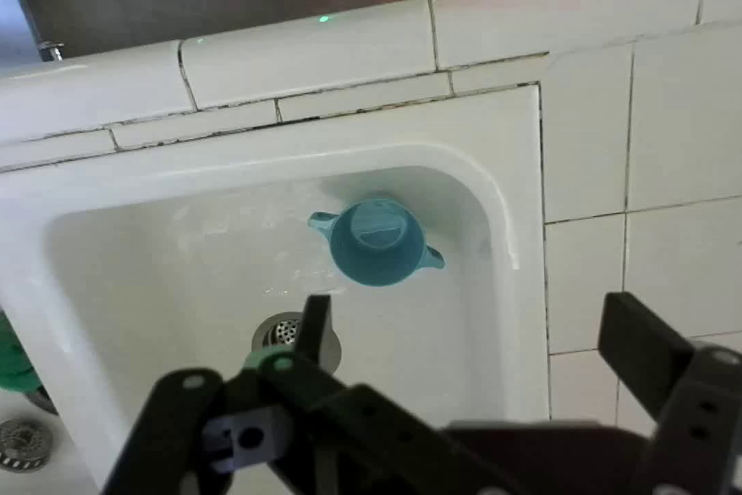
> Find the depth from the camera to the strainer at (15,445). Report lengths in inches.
Roughly 26.2 inches from the viewpoint.
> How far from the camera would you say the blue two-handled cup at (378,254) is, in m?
Looks like 0.549 metres.
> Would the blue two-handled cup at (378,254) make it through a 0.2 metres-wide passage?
Yes
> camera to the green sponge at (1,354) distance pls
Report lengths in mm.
Around 600 millimetres.
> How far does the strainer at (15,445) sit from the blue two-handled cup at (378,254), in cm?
My estimate is 55.3 centimetres.
